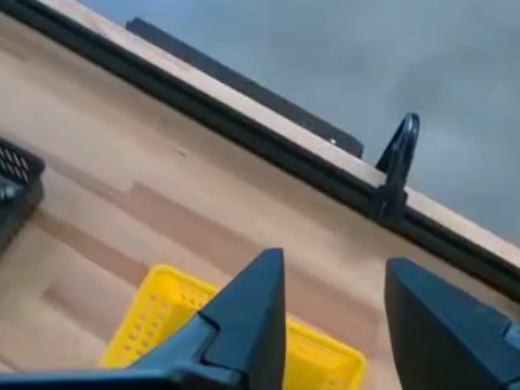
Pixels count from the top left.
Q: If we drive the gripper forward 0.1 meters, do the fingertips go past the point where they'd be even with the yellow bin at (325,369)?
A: no
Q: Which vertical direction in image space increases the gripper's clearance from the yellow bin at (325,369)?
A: up
